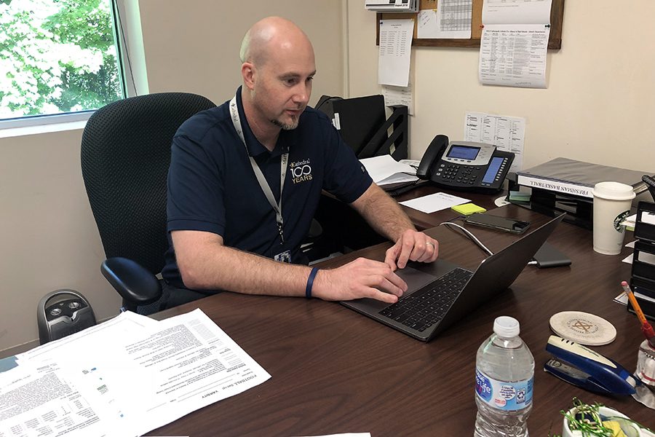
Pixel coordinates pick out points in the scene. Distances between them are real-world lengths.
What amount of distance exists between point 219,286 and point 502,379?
74 centimetres

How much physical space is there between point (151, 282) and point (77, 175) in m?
1.02

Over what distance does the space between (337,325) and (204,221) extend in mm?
509

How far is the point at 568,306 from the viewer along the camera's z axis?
1.13 m

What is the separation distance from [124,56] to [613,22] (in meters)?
1.88

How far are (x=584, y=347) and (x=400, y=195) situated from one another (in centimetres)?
107

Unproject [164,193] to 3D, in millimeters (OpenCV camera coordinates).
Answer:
(-520, -80, 1707)

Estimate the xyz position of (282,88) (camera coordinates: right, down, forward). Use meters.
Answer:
(-0.13, -0.37, 1.51)

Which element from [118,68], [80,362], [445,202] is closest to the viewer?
[80,362]

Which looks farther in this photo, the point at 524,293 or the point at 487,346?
the point at 524,293

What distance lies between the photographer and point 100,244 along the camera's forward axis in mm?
2279

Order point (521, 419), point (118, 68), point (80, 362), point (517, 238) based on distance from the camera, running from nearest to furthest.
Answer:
point (521, 419), point (80, 362), point (517, 238), point (118, 68)

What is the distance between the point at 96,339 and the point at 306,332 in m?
0.41

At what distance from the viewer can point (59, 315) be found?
1.51 meters

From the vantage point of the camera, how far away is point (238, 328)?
3.54 feet

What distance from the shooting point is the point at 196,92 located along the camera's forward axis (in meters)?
2.34

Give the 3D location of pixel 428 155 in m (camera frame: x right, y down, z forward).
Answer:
(0.38, -0.24, 2.03)

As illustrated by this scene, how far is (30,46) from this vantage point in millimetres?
2129

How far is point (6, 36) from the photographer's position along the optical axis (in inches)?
81.7

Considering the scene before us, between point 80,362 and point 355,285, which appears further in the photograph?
point 355,285

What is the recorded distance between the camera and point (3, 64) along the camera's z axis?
2.09 metres

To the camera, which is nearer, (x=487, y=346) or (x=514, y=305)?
(x=487, y=346)

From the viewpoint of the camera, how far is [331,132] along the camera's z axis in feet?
5.80
